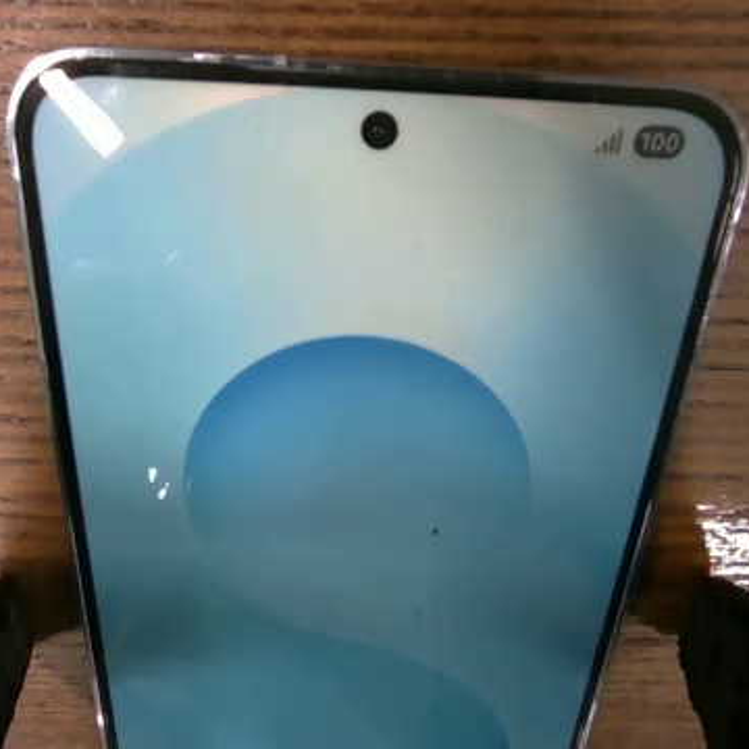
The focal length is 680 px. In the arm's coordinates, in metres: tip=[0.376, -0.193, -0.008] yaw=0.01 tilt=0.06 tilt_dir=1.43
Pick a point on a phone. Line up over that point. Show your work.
Phone: pixel (375, 261)
Where the gripper would land: (353, 615)
Gap right in the picture: about 0.003 m
Gap up in the picture: about 0.051 m
Picture right, in the arm's axes = (cos(yaw), sin(yaw)) = (cos(0.01), sin(0.01)) = (1.000, 0.010)
Picture up, in the arm's axes = (-sin(yaw), cos(yaw)) = (-0.010, 1.000)
Move = gap right * picture right + gap up * picture up = 0.003 * (1.000, 0.010) + 0.051 * (-0.010, 1.000) = (0.002, 0.051) m
Target = tip + move = (0.376, -0.193) + (0.002, 0.051) = (0.378, -0.142) m
Length of the move = sqrt(0.002^2 + 0.051^2) = 0.051 m
Lined up before moving (within 0.02 m)? 0.051 >= 0.02, so no
